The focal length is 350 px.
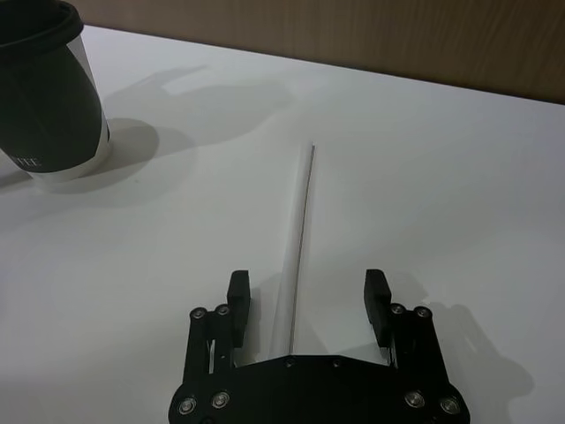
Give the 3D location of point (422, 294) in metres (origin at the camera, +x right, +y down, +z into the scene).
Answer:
(0.072, 0.043, 0.181)

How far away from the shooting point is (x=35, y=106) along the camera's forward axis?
0.199 m

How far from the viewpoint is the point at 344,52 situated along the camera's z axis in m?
0.354

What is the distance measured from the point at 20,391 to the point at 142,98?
0.841ft

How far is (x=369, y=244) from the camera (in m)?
0.204

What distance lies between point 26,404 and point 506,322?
0.734 ft

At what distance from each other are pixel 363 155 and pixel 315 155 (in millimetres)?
36

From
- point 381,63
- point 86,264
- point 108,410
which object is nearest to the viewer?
point 108,410

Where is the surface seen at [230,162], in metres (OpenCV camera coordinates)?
(-0.039, -0.036, 0.257)

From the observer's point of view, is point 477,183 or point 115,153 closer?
point 477,183

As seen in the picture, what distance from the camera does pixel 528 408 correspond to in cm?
14.3

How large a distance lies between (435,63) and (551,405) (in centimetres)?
28.6

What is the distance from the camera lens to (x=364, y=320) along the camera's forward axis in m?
0.172

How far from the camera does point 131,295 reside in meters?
0.184

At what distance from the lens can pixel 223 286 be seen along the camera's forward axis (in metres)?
0.187

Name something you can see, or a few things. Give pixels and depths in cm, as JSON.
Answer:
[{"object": "straw", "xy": [297, 222], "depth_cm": 21.6}]

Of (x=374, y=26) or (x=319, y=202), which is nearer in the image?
(x=319, y=202)

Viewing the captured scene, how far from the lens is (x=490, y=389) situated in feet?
0.519
